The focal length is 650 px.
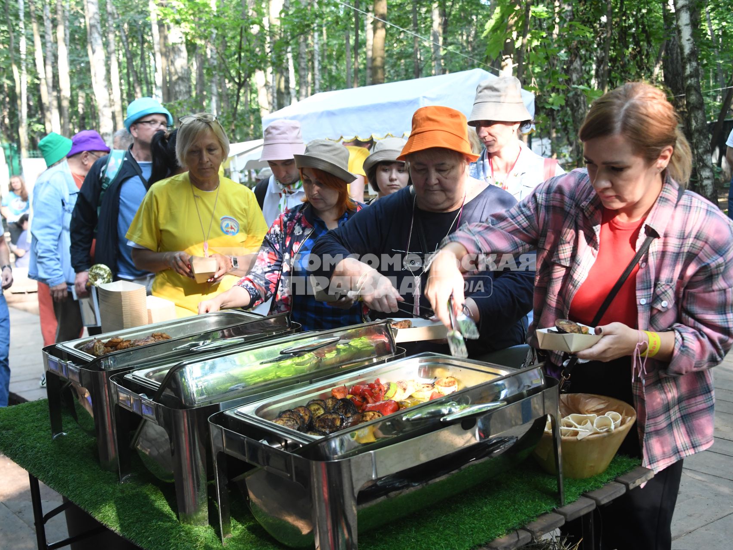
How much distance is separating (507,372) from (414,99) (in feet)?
18.4

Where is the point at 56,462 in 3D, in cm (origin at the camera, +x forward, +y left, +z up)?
(187, 89, -54)

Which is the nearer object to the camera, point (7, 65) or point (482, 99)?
point (482, 99)

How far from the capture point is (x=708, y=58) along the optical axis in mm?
16154

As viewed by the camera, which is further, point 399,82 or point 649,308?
point 399,82

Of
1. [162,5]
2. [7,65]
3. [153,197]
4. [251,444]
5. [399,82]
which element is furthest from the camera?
[7,65]

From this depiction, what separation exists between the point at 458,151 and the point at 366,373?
2.72ft

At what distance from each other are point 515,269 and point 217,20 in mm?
12702

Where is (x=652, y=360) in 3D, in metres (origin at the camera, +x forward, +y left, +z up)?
(1.59, -0.70, -0.21)

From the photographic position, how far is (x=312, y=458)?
1153 mm

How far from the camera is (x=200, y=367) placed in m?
1.56

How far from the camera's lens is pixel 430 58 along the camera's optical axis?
3385 cm

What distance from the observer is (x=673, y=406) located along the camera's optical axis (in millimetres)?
1643

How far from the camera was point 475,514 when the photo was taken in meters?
1.44

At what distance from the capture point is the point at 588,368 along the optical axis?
1.80 meters

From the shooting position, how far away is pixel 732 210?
6970 millimetres

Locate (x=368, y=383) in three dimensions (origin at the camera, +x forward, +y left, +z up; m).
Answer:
(1.64, -0.01, -0.27)

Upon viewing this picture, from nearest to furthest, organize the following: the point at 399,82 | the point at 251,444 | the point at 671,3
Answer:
1. the point at 251,444
2. the point at 399,82
3. the point at 671,3

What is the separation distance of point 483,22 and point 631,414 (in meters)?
29.2

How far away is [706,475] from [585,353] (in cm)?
237

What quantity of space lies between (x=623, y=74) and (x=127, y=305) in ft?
23.1

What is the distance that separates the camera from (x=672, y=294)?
1.57 metres

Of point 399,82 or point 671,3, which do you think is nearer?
point 399,82
